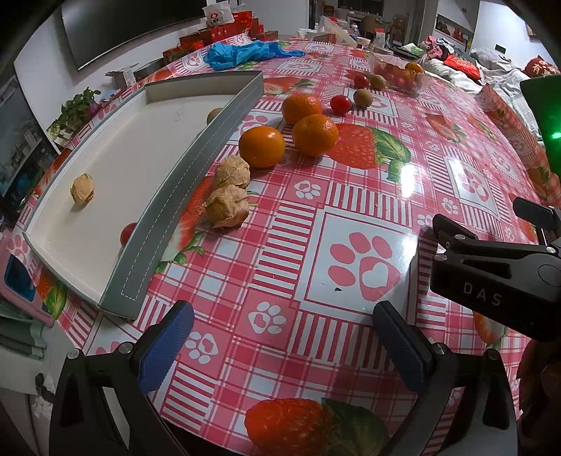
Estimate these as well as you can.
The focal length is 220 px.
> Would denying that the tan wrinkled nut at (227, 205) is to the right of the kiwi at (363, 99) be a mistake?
no
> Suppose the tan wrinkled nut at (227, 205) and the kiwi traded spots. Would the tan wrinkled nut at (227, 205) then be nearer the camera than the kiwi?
no
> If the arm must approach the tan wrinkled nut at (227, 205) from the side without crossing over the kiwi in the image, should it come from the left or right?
left
